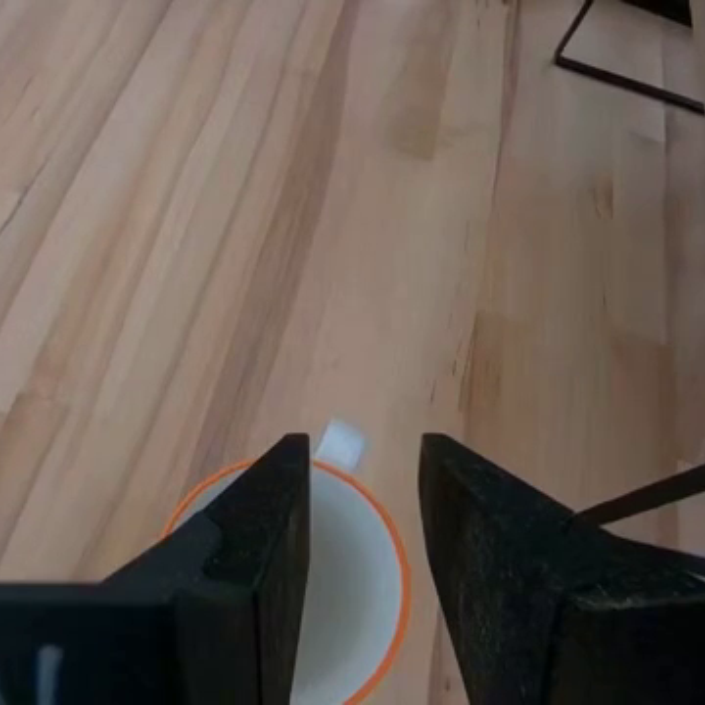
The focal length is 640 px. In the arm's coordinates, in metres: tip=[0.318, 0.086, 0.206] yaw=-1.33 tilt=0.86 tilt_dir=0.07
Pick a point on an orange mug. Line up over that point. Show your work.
Orange mug: pixel (353, 586)
Going straight down, the gripper lands at: (255, 619)
Gap right in the picture ≈ 0.024 m
Gap up in the picture ≈ 0.000 m
Picture right, in the arm's axes = (cos(yaw), sin(yaw)) = (cos(-1.33), sin(-1.33)) = (0.238, -0.971)
Picture up, in the arm's axes = (-sin(yaw), cos(yaw)) = (0.971, 0.238)
Move = gap right · picture right + gap up · picture up = 0.024 · (0.238, -0.971) + 0.000 · (0.971, 0.238) = (0.006, -0.023) m
New position = tip + move = (0.318, 0.086) + (0.006, -0.023) = (0.324, 0.063) m
Length of the move = √(0.006² + (-0.023)²) = 0.024 m
Lined up already (within 0.02 m)? 0.024 ≥ 0.02, so no
